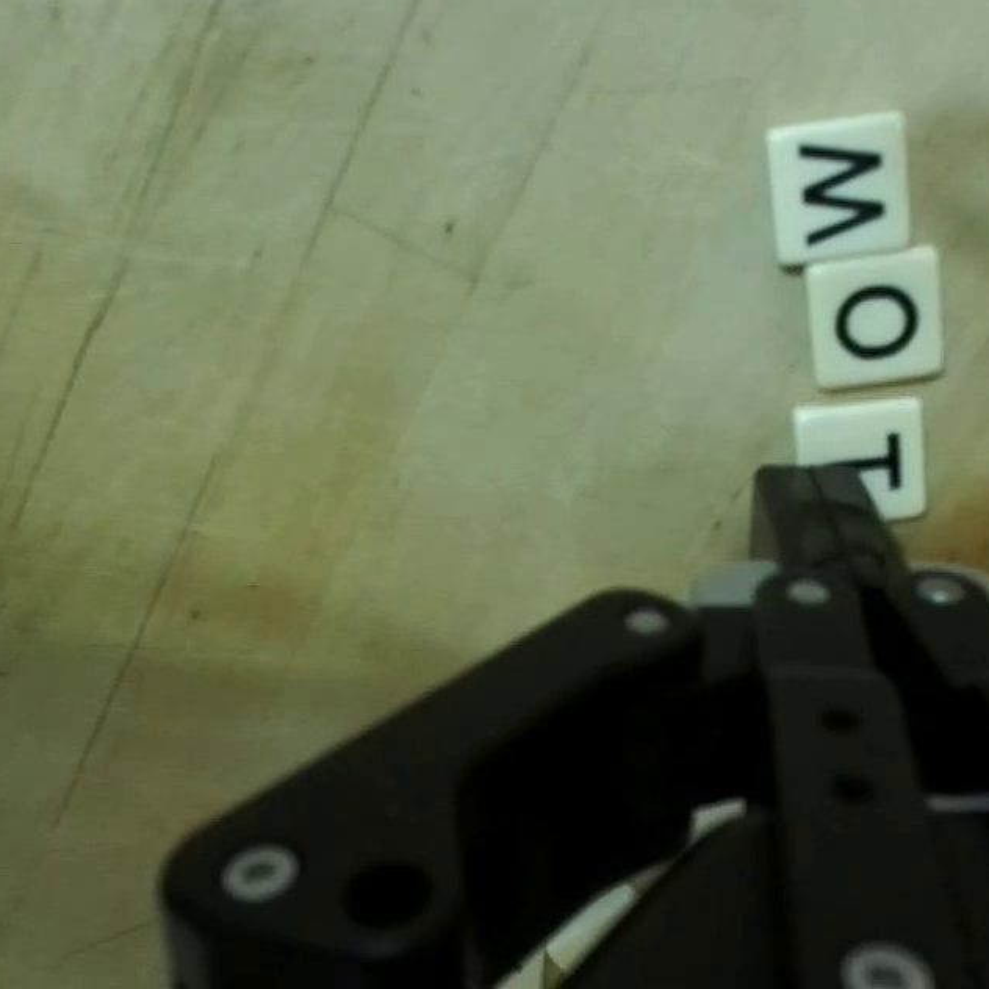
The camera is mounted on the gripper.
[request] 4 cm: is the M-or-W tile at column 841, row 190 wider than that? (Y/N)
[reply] N
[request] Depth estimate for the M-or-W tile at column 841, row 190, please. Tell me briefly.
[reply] 15.9 cm or so.
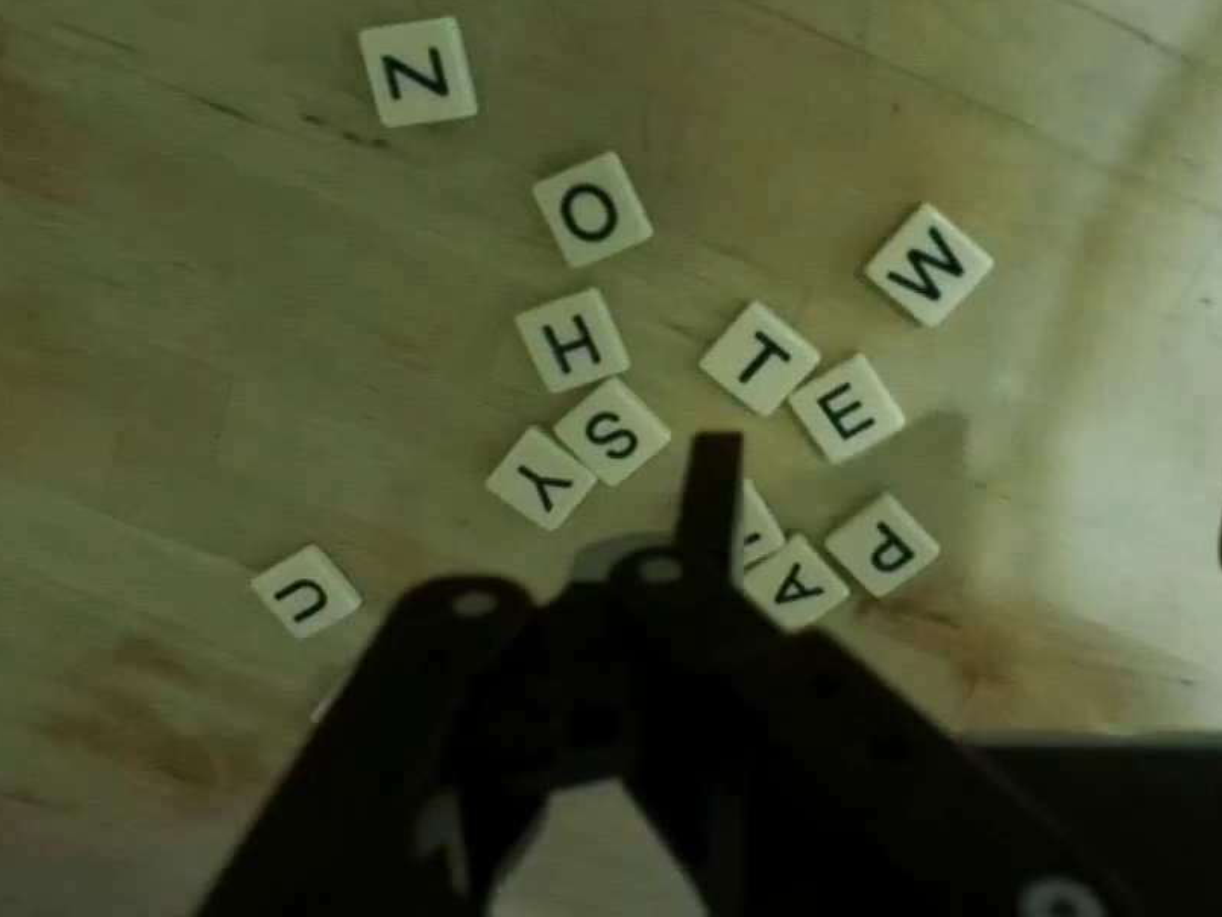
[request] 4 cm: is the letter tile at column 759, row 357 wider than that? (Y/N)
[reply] N
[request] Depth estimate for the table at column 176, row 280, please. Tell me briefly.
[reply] 23.7 cm or so.
